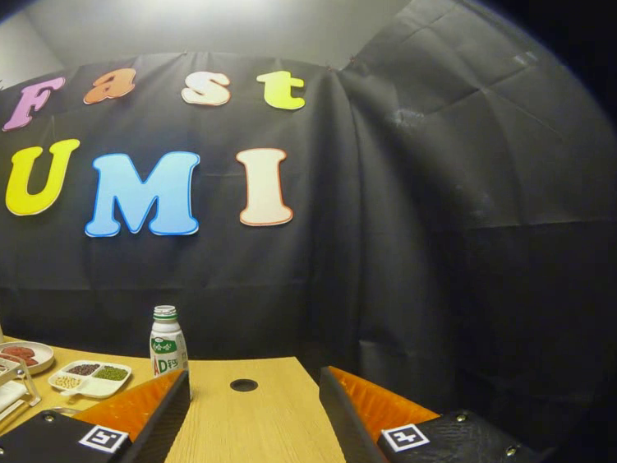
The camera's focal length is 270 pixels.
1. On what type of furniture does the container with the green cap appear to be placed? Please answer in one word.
Table
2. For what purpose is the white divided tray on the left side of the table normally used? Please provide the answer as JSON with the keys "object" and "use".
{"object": "white divided tray", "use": "holding different foods or small items in separate compartments"}
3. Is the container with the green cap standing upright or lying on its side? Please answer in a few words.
Standing upright
4. Quick one: depth of pixel (168,349), in cm?
About 32.9 cm
